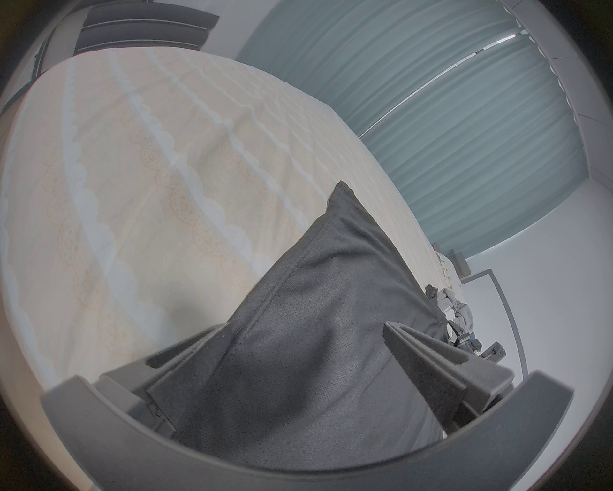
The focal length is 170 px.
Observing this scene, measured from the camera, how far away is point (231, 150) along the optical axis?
0.150 m

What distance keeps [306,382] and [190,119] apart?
0.860 ft

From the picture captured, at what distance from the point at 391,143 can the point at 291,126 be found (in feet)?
4.484

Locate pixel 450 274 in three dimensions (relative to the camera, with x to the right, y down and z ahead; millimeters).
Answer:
(1193, 237, 1096)

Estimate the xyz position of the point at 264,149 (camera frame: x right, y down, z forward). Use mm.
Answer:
(-52, -121, 189)

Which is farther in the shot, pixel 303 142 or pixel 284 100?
pixel 284 100

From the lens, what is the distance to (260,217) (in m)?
0.142

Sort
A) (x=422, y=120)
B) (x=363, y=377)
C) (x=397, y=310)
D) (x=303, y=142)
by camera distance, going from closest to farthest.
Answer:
(x=363, y=377), (x=397, y=310), (x=303, y=142), (x=422, y=120)

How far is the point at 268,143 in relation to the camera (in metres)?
0.202

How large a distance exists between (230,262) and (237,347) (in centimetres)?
5.5

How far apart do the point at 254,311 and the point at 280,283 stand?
2.9cm

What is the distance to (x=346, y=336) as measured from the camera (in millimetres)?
140

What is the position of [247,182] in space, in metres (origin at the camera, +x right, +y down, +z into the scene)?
(-0.055, -0.060, 0.148)

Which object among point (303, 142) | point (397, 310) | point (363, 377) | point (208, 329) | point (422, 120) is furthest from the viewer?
point (422, 120)

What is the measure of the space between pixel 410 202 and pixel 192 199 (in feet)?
5.732

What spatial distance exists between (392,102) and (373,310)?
64.49 inches

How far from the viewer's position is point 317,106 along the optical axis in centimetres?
61.9

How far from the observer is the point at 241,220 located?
127mm

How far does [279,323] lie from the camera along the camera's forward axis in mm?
107

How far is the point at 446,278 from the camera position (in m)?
1.063

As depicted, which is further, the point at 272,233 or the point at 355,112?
the point at 355,112

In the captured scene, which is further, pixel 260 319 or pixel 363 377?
pixel 363 377

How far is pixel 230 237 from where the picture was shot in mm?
115
